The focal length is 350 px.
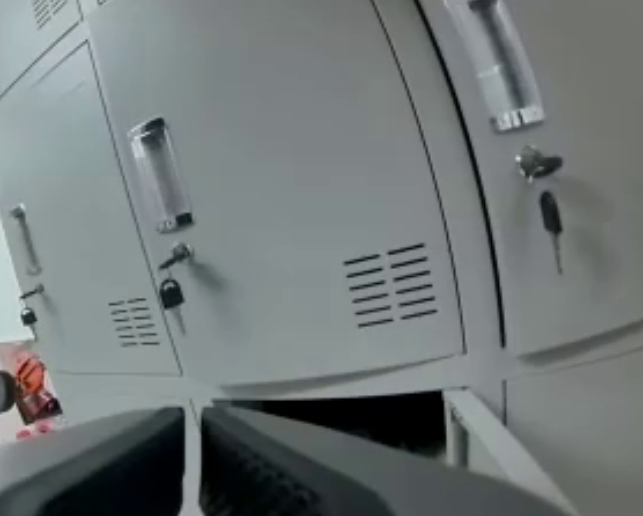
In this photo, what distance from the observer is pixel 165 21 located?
27.1 cm

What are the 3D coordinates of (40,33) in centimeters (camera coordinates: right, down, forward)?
(-34.5, -30.7, 30.6)

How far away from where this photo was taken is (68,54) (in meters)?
0.307

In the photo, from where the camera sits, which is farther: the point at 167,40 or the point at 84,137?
the point at 84,137

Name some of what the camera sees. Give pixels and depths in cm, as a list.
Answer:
- handle (163,172): 29.6 cm

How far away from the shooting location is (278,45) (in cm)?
26.6

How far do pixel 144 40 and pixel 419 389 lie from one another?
1.381 feet

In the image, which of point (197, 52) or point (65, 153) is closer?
point (197, 52)

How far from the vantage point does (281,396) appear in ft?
1.147

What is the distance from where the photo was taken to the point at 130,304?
364 millimetres

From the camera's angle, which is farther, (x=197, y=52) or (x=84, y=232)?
(x=84, y=232)

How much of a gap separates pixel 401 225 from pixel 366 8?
0.568 ft

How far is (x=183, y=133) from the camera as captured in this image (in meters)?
0.289

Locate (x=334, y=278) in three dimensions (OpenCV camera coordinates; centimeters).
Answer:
(1.1, 1.7, 30.2)

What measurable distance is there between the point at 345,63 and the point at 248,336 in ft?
0.819

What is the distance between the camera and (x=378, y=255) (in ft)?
0.970

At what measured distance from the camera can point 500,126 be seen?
0.817 ft

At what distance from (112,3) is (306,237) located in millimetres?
327
